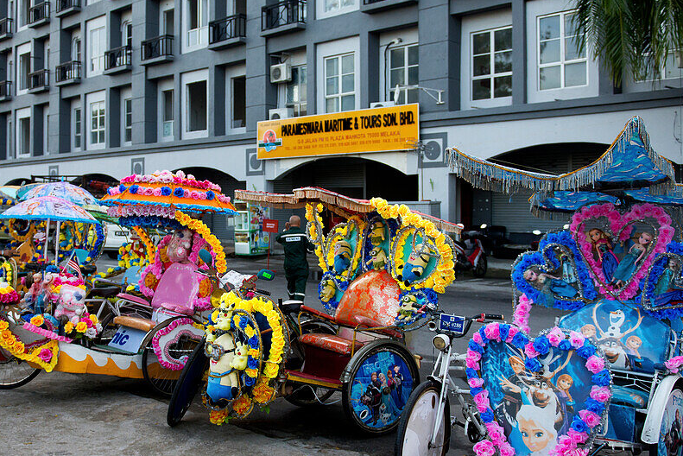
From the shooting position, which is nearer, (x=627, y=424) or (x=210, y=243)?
(x=627, y=424)

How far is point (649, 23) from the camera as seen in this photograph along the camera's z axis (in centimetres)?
1489

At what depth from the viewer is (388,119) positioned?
72.5ft

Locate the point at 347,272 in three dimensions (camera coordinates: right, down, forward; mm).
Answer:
(57, 450, 7308)

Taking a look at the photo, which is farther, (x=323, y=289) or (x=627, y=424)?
(x=323, y=289)

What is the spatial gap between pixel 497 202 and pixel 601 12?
8.45 m

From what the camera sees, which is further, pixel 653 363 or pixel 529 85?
pixel 529 85

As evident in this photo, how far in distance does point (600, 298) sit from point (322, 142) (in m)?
18.3

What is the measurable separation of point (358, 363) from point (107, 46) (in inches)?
1176

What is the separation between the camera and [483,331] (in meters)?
4.52

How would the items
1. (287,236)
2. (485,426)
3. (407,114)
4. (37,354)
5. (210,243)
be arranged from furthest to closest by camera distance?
(407,114), (287,236), (210,243), (37,354), (485,426)

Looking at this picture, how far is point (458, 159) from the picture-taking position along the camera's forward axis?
7.72 metres

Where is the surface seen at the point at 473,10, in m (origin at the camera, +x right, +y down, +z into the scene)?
(3.69, -6.09, 20.98)

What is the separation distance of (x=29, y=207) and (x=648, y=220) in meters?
6.97

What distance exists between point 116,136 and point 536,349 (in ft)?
98.9

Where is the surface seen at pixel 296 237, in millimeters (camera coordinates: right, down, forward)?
(-792, 161, 12676)

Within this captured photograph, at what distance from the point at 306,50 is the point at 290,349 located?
65.4 feet

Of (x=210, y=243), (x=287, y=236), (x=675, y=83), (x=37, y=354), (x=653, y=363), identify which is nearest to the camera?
(x=653, y=363)

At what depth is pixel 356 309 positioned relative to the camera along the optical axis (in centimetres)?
685

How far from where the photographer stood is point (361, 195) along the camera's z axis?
2526 cm

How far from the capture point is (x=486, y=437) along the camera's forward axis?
15.2 ft

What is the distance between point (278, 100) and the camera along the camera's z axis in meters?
26.1

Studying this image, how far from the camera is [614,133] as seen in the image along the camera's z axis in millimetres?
18364
